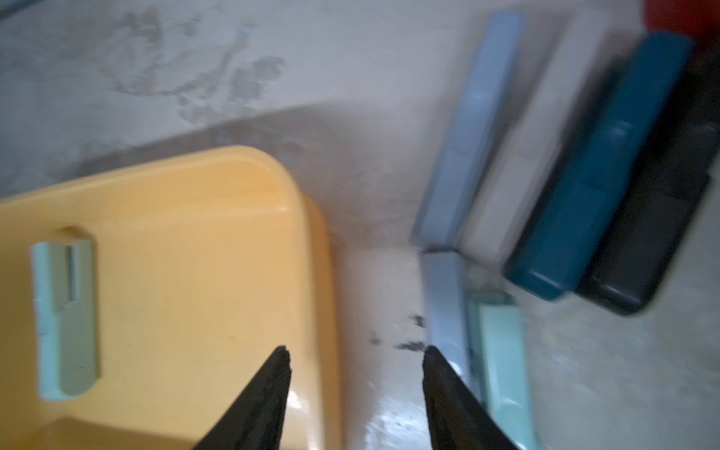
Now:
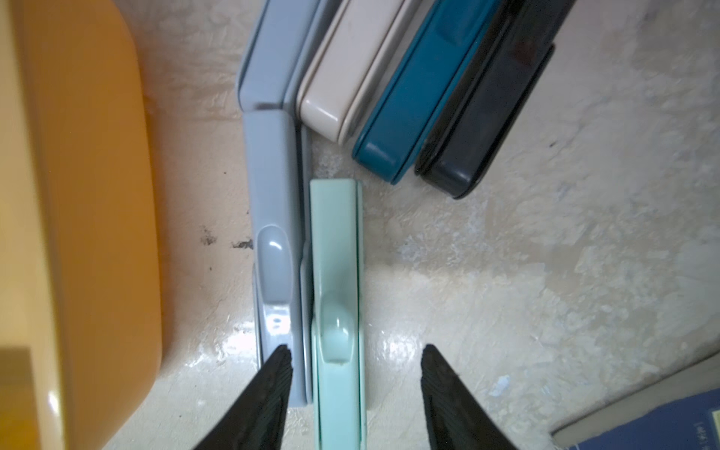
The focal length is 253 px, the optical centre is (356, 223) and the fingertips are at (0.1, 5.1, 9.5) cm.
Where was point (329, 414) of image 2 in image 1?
out of view
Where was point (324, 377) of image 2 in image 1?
out of view
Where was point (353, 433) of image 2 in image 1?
out of view
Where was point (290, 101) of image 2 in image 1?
[457, 242]
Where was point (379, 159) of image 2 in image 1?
[541, 284]
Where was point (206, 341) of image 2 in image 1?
[373, 432]
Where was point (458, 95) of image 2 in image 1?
[614, 227]
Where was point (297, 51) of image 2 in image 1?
[458, 208]
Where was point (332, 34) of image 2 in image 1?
[488, 196]
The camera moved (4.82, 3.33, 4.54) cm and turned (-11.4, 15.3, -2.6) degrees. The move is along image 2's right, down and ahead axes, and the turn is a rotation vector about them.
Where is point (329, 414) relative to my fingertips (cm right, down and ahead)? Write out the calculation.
Match in image 1: out of view, so can't triangulate
Depth ≈ 12.7 cm
Right of the camera ≈ -1.3 cm
Down from the camera ≈ 9.0 cm
Offset = (right, down, depth) - fingertips = (-1.3, 9.0, 12.7) - (0.1, 5.1, 9.5) = (-1.4, 3.9, 3.2) cm
Would the fingertips close on that exact spot? no
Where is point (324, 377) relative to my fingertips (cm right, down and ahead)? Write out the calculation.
Match in image 1: out of view, so can't triangulate
Depth ≈ 12.5 cm
Right of the camera ≈ -1.6 cm
Down from the camera ≈ 7.1 cm
Offset = (right, down, depth) - fingertips = (-1.6, 7.1, 12.5) - (0.1, 5.1, 9.5) = (-1.7, 2.0, 3.0) cm
Would the fingertips close on that exact spot? no
